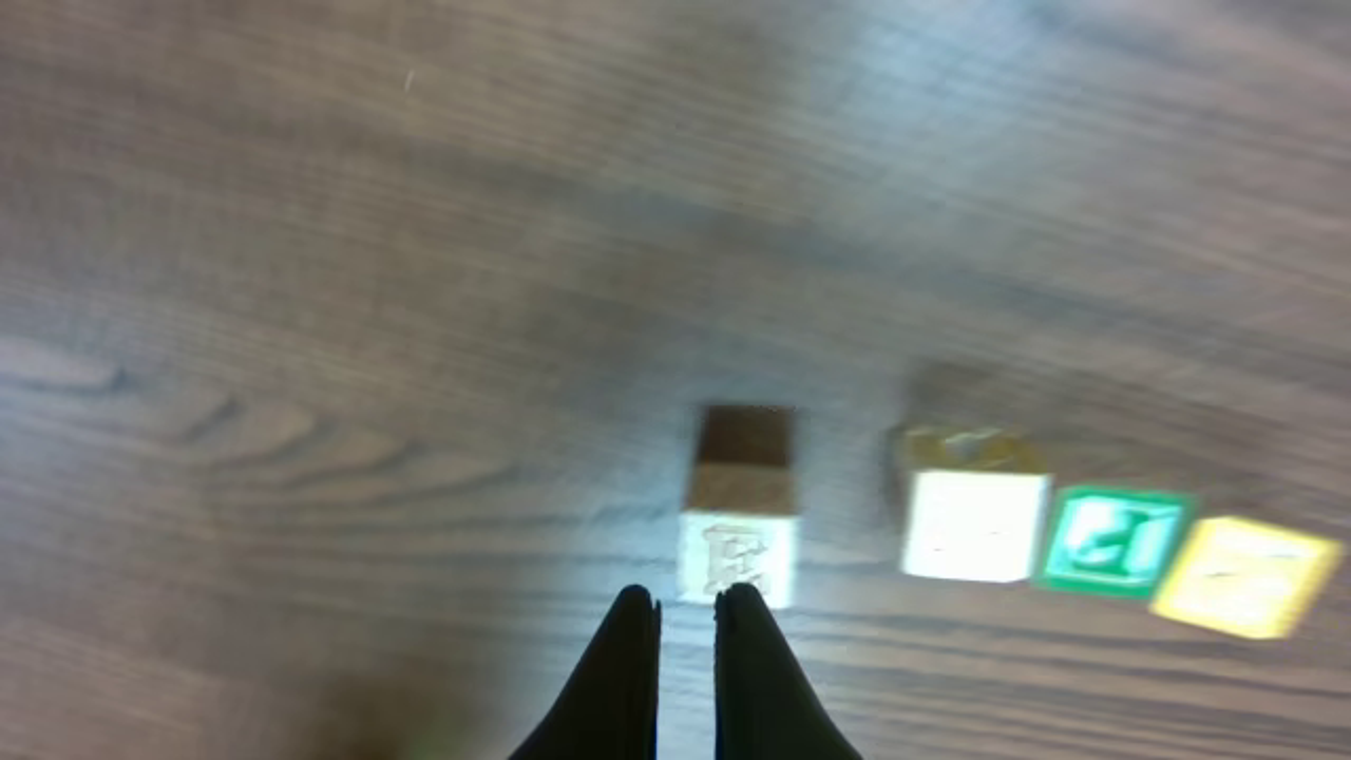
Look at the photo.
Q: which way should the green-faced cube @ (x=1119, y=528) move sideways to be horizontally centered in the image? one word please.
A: left
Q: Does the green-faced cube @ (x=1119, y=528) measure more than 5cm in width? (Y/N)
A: N
